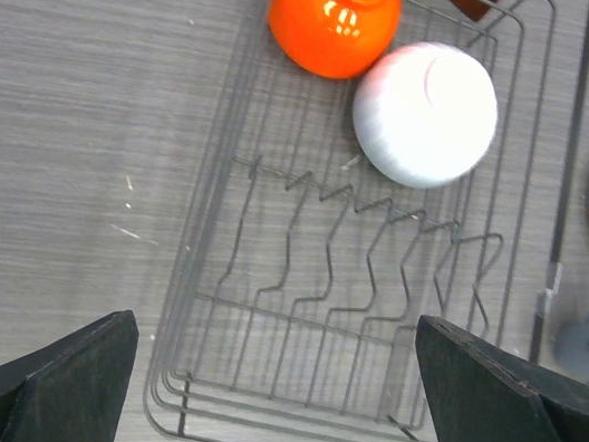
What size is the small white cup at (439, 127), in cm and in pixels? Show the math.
Actual span ≈ 11.0 cm
Opposite edges: (376, 64), (475, 163)
Span in pixels = sqrt((475 - 376)^2 + (163 - 64)^2) = 140 px
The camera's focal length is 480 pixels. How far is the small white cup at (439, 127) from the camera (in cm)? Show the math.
Distance from the camera = focal length * actual span / span in pixels = 480 * 11.0 / 140 = 37.7 cm
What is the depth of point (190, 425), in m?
0.369
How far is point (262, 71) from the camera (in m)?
0.408
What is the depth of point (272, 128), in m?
0.406
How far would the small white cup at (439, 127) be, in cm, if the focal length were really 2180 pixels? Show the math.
Distance from the camera = focal length * actual span / span in pixels = 2180 * 11.0 / 140 = 171.3 cm
